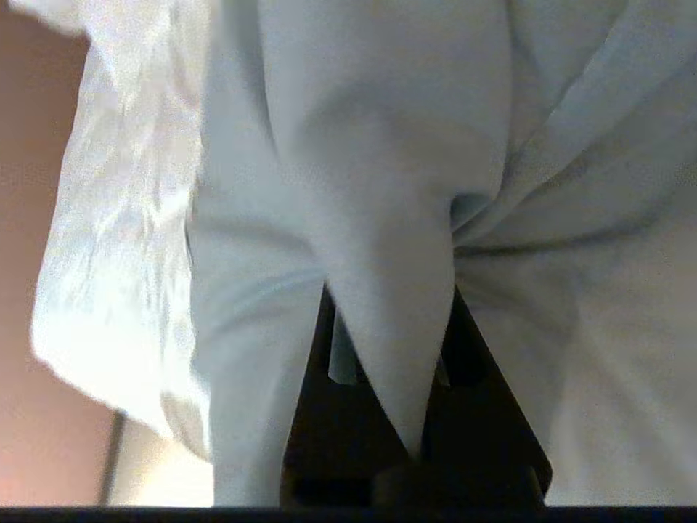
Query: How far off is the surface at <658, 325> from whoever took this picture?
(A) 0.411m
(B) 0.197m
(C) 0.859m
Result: (B) 0.197m
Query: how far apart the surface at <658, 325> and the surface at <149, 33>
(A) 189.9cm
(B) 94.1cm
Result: (B) 94.1cm
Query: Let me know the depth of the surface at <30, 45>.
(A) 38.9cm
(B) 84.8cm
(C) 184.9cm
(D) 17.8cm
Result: (C) 184.9cm
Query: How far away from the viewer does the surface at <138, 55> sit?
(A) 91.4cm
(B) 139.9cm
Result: (A) 91.4cm
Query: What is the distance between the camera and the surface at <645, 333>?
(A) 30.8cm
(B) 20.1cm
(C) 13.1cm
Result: (B) 20.1cm
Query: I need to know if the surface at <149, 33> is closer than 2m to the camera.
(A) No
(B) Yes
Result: (B) Yes
